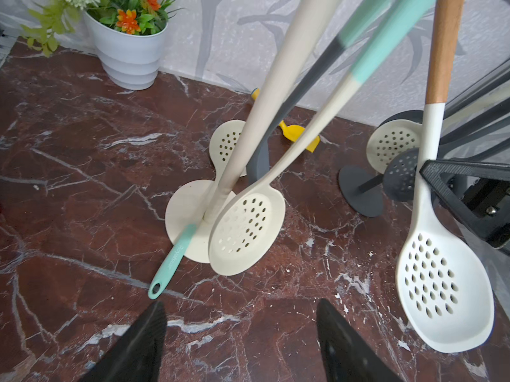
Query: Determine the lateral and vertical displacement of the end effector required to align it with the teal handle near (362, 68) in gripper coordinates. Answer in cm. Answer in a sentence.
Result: It's 5.5 cm to the right and 9.0 cm up in the gripper's frame.
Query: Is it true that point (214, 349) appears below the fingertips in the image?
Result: Yes.
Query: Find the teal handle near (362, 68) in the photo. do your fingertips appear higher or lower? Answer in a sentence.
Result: The fingertips are lower in the photo.
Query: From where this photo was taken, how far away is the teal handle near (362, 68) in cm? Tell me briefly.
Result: Approximately 9.9 cm.
